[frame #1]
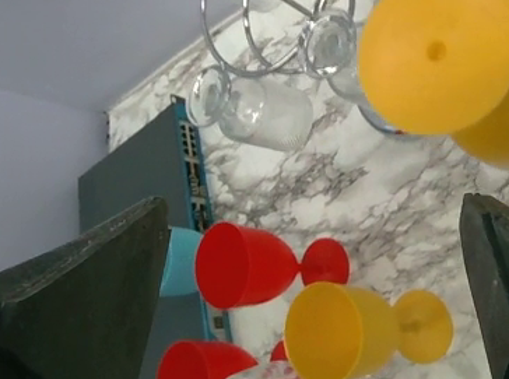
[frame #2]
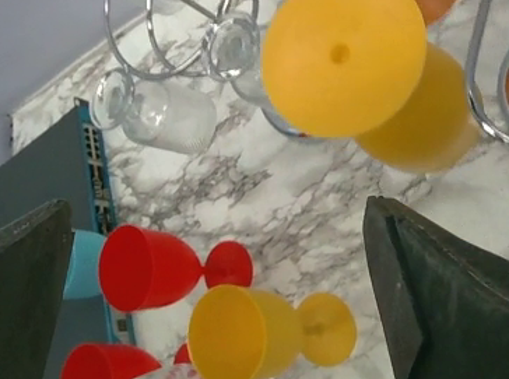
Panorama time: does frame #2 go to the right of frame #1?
Yes.

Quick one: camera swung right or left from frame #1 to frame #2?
Right.

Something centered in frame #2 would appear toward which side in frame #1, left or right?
Right.

